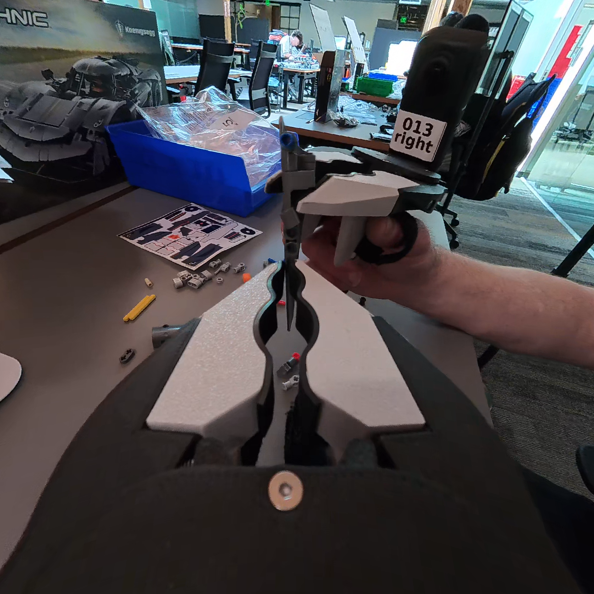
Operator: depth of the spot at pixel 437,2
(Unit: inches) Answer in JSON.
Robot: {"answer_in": 171.4}
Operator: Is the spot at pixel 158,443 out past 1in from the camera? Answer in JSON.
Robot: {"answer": true}
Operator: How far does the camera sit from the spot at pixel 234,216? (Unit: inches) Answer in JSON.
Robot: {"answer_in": 19.4}
